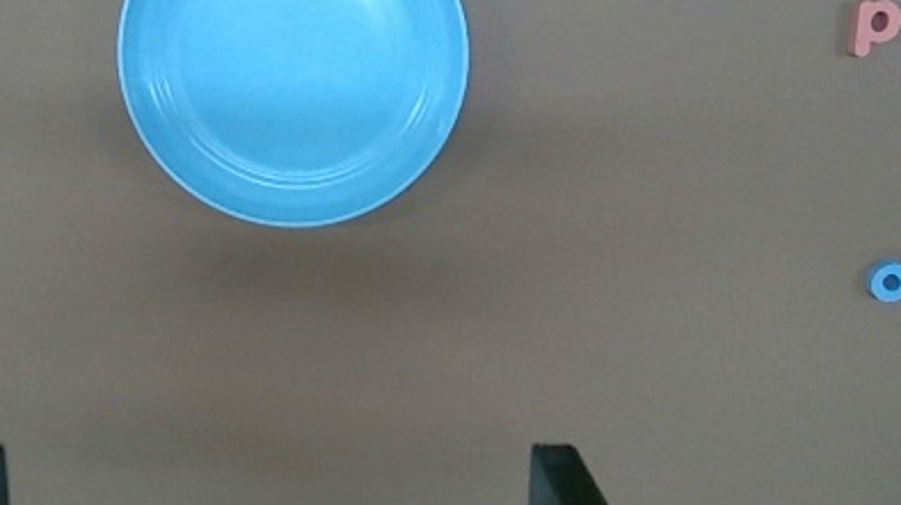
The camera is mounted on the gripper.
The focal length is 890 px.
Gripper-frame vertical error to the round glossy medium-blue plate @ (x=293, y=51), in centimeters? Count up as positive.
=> 7.6
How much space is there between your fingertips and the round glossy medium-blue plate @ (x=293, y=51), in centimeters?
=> 36.9
